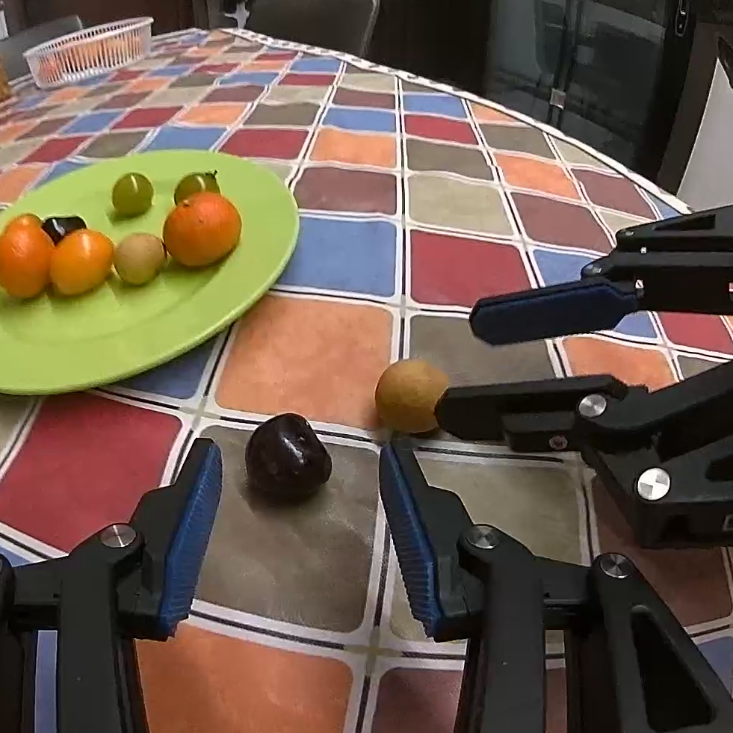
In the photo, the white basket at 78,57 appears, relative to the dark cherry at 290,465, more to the left.
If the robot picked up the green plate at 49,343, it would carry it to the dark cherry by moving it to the right in the frame.
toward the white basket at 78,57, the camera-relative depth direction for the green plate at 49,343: farther
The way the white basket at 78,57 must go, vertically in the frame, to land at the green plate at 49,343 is down.
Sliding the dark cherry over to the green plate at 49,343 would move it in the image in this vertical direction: up.
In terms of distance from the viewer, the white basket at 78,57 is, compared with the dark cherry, farther.
